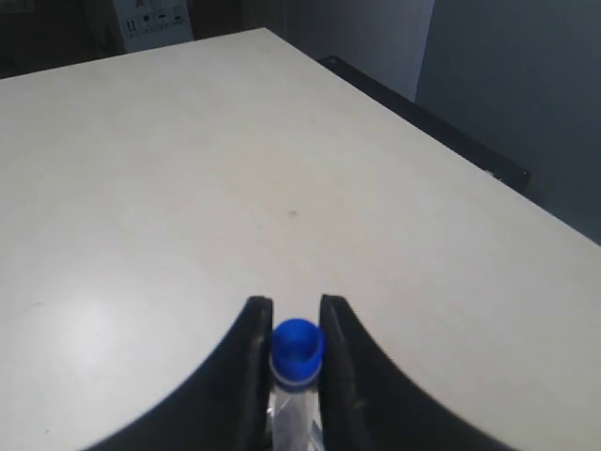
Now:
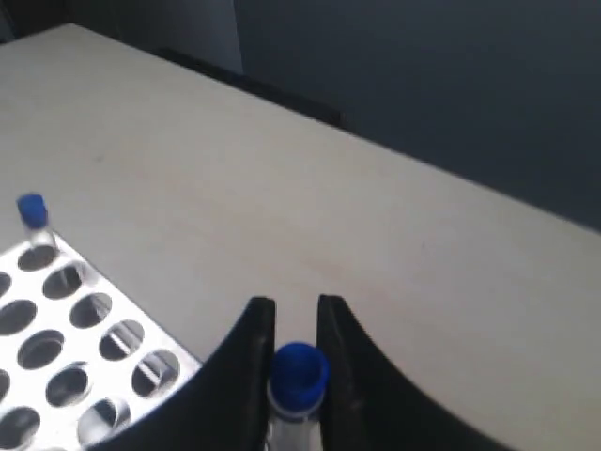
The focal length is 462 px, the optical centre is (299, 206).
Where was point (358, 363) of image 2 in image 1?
on the gripper
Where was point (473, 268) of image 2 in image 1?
out of view
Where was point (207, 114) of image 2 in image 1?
[415, 178]
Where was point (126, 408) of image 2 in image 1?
out of view
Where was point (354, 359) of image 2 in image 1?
on the gripper
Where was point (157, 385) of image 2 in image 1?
out of view
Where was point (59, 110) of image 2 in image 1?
[248, 135]
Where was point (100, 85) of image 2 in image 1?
[292, 112]
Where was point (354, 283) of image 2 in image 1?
out of view
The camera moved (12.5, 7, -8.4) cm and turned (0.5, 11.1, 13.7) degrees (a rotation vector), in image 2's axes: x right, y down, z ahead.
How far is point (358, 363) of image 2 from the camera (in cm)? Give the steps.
In image 1: it moves with the camera, so can't triangulate
Depth ≈ 8.4 cm
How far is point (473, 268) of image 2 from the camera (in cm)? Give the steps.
In image 1: out of view, so can't triangulate
Depth ≈ 35.5 cm
